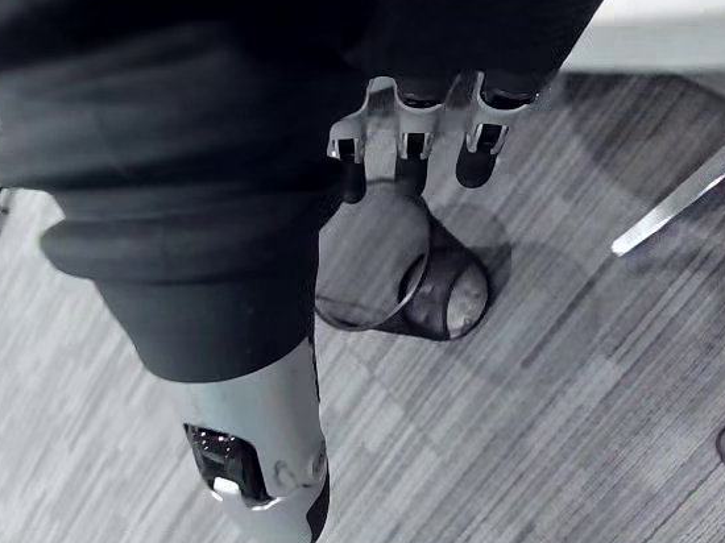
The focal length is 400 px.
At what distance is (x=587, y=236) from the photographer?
2.042ft

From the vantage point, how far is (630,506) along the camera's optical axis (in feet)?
1.731

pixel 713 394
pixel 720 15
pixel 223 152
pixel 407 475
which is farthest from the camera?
pixel 407 475

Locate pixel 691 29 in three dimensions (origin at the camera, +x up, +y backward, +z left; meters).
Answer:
(0.101, -0.168, -0.137)

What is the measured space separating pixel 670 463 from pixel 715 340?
0.167 metres

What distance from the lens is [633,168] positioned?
1.992 feet

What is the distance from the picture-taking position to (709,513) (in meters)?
0.483

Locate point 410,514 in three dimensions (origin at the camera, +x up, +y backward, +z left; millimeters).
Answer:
(-414, -677, -81)

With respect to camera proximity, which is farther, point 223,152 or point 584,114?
point 584,114

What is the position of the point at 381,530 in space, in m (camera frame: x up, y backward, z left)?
(-0.455, -0.698, -0.033)

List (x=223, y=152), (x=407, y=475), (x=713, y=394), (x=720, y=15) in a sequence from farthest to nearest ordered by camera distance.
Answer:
1. (x=407, y=475)
2. (x=713, y=394)
3. (x=720, y=15)
4. (x=223, y=152)

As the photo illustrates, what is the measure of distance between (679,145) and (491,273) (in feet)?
1.037

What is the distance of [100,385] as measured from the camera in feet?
4.869

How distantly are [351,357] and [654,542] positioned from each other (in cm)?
53.4

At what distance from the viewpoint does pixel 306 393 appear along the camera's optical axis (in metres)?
0.077

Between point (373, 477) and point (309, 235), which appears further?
point (373, 477)

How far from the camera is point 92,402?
148.3 centimetres

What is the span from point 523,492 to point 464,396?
0.514 feet

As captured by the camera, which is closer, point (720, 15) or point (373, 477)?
point (720, 15)

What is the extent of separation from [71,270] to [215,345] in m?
0.023

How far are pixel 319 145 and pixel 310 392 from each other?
0.155 feet

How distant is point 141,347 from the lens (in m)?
0.065

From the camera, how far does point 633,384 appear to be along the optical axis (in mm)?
555
